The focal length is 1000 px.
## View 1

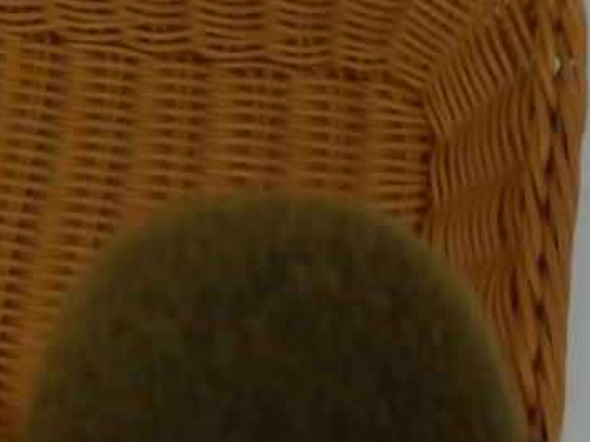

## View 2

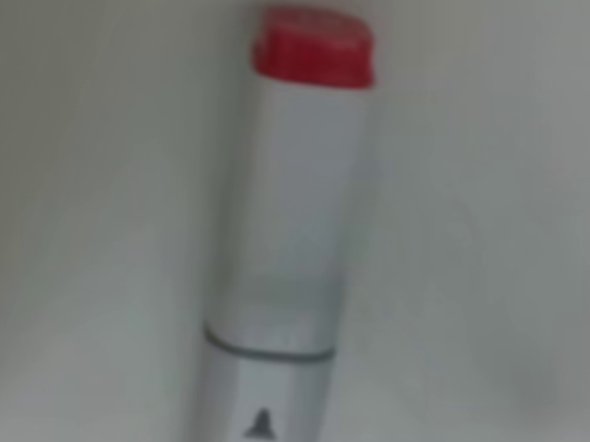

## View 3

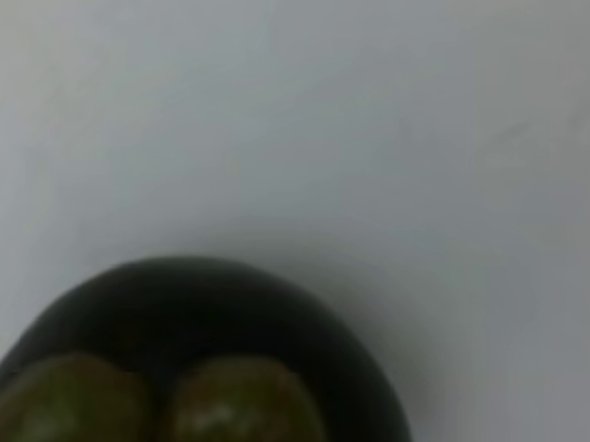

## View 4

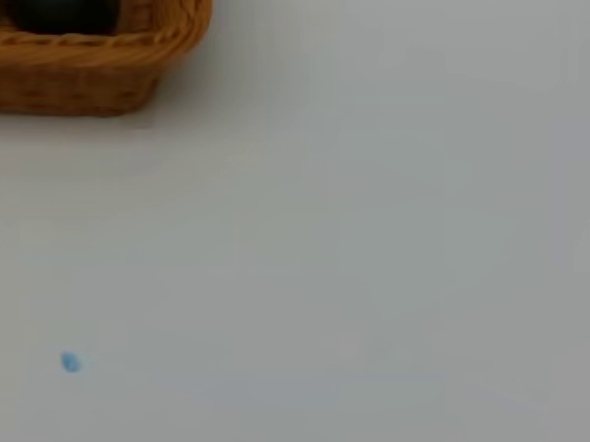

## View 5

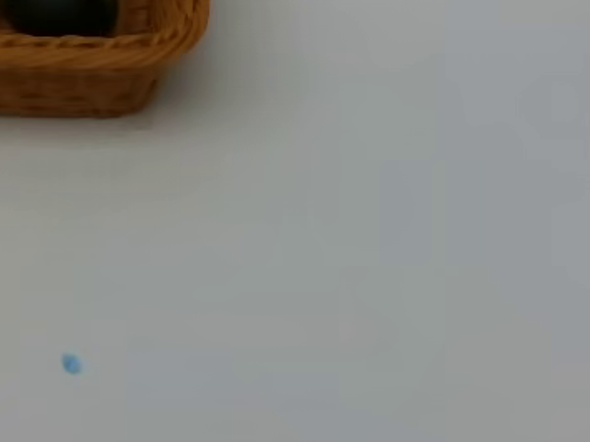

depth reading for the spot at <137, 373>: 17.1 inches
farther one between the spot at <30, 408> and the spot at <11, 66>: the spot at <11, 66>
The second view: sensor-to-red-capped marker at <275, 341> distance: 5.0 inches
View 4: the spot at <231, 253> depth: 19.1 inches
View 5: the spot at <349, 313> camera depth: 18.3 inches
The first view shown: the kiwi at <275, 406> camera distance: 3.7 inches
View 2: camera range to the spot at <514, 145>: 5.2 inches
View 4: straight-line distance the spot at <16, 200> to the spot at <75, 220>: 1.3 inches
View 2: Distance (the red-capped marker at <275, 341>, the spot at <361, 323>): 0.7 inches
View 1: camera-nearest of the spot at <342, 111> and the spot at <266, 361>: the spot at <266, 361>
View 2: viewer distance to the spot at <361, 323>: 5.5 inches
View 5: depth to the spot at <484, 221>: 20.1 inches
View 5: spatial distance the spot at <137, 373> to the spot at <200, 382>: 1.1 inches
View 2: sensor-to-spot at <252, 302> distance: 5.0 inches
